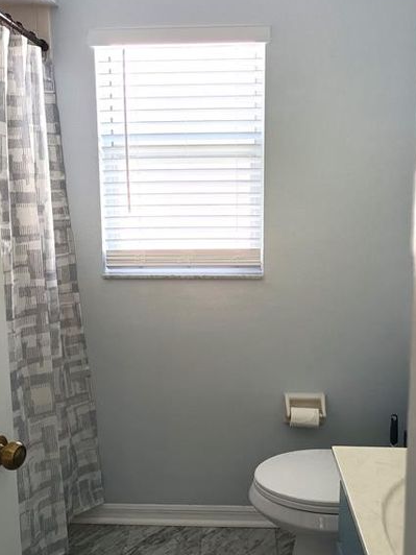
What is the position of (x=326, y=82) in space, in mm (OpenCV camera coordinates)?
(479, -784, 1923)

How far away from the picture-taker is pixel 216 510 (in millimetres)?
2232

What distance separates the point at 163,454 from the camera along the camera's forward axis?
87.4 inches

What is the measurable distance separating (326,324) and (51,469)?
4.11ft

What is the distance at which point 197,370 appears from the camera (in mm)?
2149

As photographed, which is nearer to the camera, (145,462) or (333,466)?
(333,466)

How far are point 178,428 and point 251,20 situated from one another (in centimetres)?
175

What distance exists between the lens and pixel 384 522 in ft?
3.30

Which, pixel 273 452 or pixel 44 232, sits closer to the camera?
pixel 44 232

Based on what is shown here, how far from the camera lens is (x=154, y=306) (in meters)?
2.11

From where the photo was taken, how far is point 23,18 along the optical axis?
1931mm

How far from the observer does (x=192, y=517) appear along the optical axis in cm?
225

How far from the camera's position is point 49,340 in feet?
6.05

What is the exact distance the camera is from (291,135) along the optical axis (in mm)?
1968

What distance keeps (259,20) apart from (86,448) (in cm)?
194

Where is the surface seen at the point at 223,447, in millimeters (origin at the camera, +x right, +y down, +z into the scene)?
(71, 759, 2196)

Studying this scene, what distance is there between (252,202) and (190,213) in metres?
0.27

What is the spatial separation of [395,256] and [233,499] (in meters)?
1.30

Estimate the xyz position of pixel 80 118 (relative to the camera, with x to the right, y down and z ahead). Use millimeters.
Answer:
(-534, -669, 2018)

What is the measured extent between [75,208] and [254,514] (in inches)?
62.3

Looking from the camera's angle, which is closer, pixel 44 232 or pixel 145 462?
pixel 44 232
